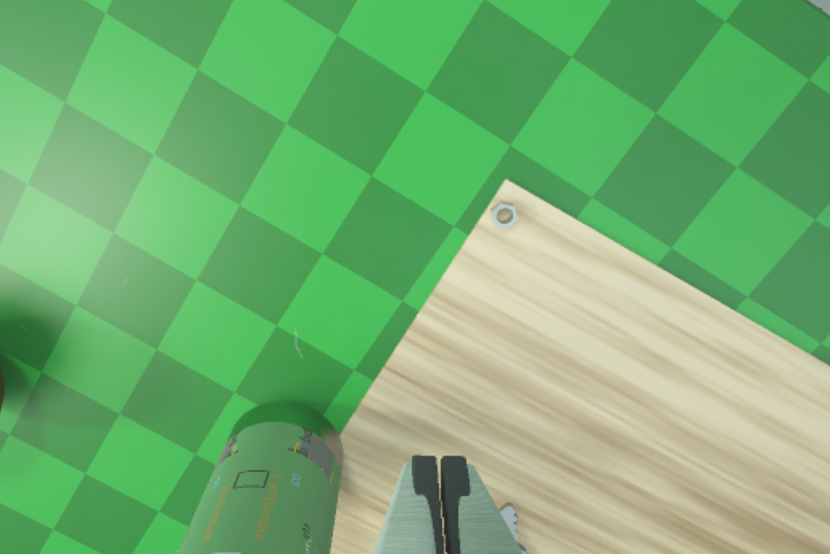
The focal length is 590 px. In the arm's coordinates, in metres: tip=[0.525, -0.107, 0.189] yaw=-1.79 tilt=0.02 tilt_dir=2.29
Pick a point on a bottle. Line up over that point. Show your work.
Bottle: pixel (256, 540)
Spot straight below the gripper: (423, 276)
Gap right in the picture ≈ -0.058 m
Gap up in the picture ≈ -0.064 m
Picture right, in the arm's axes = (cos(yaw), sin(yaw)) = (cos(-1.79), sin(-1.79)) = (-0.217, -0.976)
Picture up, in the arm's axes = (-sin(yaw), cos(yaw)) = (0.976, -0.217)
Move = gap right × picture right + gap up × picture up = -0.058 × (-0.217, -0.976) + (-0.064) × (0.976, -0.217) = (-0.050, 0.070) m
Goal = tip + move = (0.525, -0.107) + (-0.050, 0.070) = (0.475, -0.037) m
Length of the move = √((-0.050)² + 0.070²) = 0.086 m
Lined up before moving (within 0.02 m)? 0.086 ≥ 0.02, so no
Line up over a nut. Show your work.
Nut: pixel (507, 221)
Spot straight below the gripper: (423, 276)
Gap right in the picture ≈ 0.034 m
Gap up in the picture ≈ 0.026 m
Picture right, in the arm's axes = (cos(yaw), sin(yaw)) = (cos(-1.79), sin(-1.79)) = (-0.217, -0.976)
Picture up, in the arm's axes = (-sin(yaw), cos(yaw)) = (0.976, -0.217)
Move = gap right × picture right + gap up × picture up = 0.034 × (-0.217, -0.976) + 0.026 × (0.976, -0.217) = (0.018, -0.039) m
Goal = tip + move = (0.525, -0.107) + (0.018, -0.039) = (0.543, -0.146) m
Length of the move = √(0.018² + (-0.039)²) = 0.043 m
Lined up before moving (within 0.02 m)? 0.043 ≥ 0.02, so no
